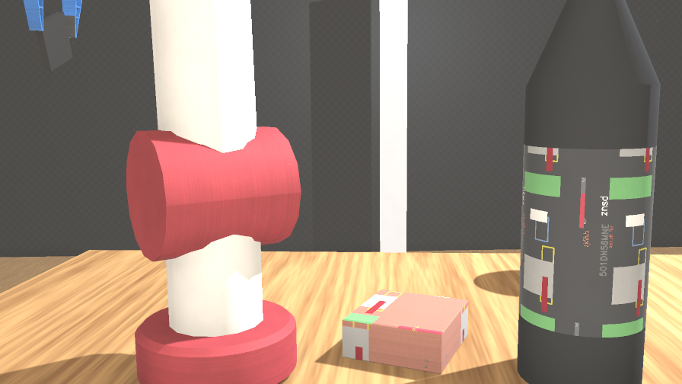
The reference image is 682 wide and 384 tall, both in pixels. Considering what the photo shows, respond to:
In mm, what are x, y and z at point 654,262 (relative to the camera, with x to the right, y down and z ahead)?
(347, 78, 680)

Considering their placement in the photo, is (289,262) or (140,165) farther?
(289,262)

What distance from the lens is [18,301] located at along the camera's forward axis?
568 millimetres

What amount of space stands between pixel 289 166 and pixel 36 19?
52.7cm

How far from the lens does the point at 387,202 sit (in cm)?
245.4

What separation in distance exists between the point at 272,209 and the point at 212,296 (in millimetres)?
65

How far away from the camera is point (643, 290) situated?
0.367 m

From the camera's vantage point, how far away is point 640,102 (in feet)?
1.128

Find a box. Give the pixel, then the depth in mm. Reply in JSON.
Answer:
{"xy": [406, 330], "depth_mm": 411}

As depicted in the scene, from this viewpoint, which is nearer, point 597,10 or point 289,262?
point 597,10

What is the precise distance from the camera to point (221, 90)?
0.367 meters

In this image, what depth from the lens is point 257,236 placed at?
0.391 metres

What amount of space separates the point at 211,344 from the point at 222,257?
52mm

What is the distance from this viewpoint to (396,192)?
244.5 centimetres

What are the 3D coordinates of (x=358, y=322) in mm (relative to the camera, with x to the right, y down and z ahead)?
(12, 90, 425)

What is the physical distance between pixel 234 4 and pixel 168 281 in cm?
17.7

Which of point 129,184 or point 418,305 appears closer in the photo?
point 129,184

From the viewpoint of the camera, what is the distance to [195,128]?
1.197 feet
